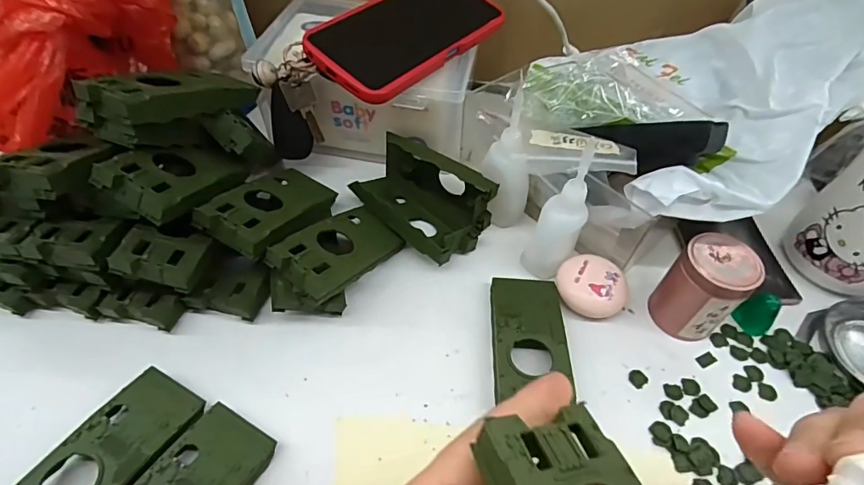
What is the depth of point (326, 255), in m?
0.316
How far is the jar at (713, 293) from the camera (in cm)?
31.6
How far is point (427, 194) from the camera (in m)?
0.351
